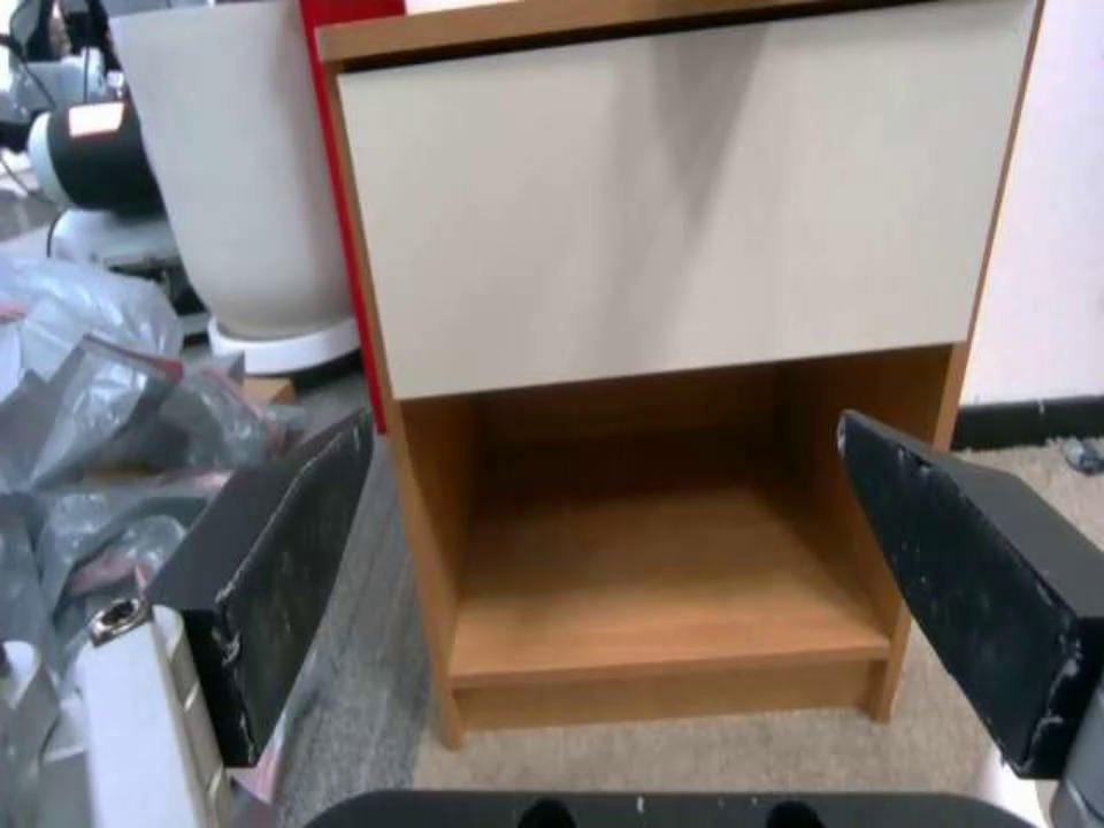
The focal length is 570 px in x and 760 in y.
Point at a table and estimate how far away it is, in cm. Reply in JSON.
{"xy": [677, 208], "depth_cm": 31.4}
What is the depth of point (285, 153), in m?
0.874
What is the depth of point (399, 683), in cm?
55.9
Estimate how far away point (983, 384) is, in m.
0.736
